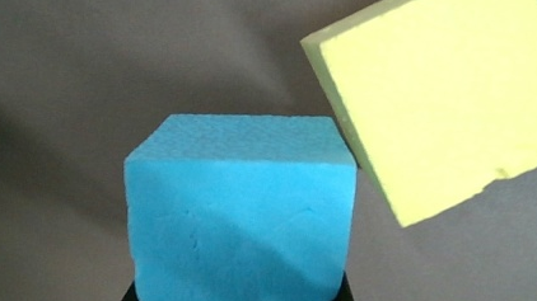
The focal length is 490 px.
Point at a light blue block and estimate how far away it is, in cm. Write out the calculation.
Position in the image: (241, 200)
Edges: (130, 243), (346, 246)
Span in the image = sqrt((346 - 130)^2 + (246 - 243)^2) = 216 px
True span ≈ 5.6 cm
Depth = focal length * true span / span in the image = 490 * 5.6 / 216 = 12.7 cm
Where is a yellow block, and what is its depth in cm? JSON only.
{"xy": [444, 80], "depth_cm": 13.2}
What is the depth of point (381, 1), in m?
0.18
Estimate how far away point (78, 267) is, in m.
0.21
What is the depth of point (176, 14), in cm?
18.9
